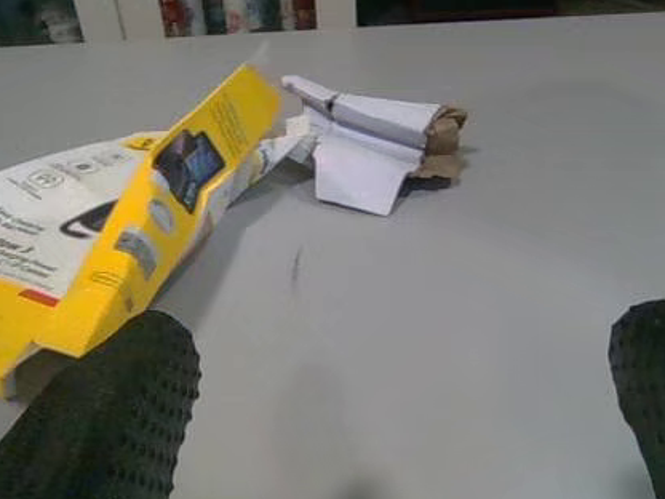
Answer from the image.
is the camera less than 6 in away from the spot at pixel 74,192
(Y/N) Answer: N
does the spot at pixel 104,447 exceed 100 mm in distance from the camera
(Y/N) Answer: N
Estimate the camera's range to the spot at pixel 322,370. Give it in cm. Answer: about 21.8 cm
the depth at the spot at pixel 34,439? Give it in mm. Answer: about 66 mm
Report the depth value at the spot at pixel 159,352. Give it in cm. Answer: about 8.6 cm
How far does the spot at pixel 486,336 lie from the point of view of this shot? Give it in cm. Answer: about 22.7 cm
